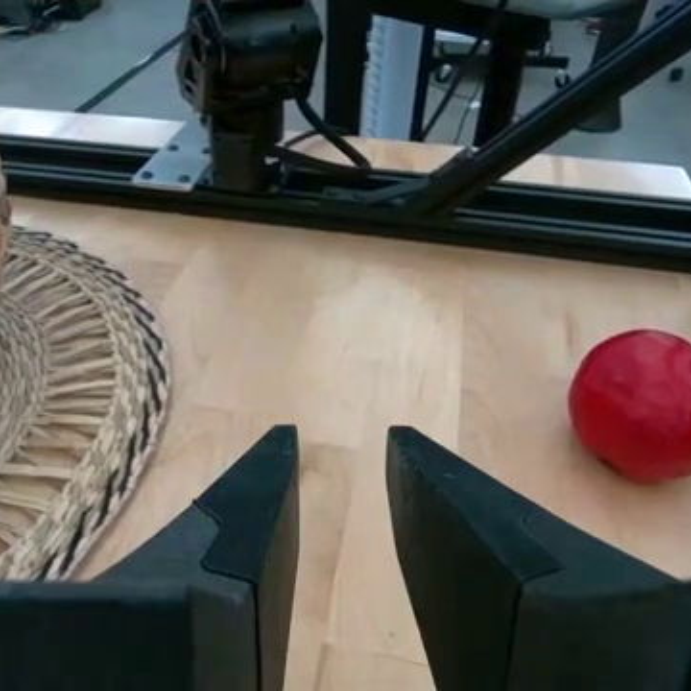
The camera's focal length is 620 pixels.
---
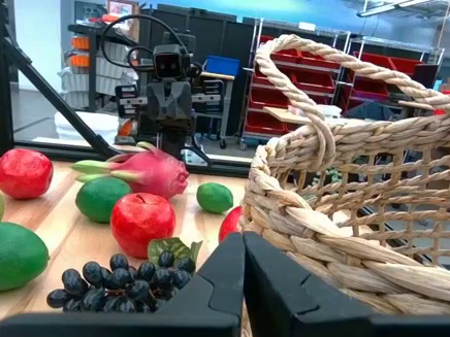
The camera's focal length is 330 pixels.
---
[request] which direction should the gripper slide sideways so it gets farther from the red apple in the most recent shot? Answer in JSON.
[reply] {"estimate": "right"}
